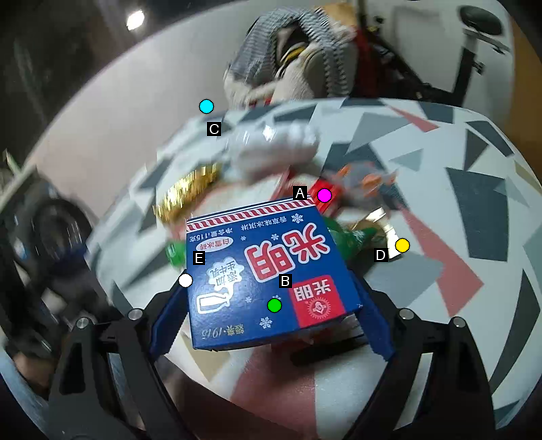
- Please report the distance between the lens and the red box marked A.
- 214 mm
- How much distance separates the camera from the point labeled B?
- 88 mm
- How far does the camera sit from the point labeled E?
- 98 mm
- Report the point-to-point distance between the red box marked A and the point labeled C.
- 1085 mm
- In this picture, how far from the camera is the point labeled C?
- 1017 mm
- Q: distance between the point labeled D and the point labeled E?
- 186 mm
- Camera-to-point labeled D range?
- 171 mm
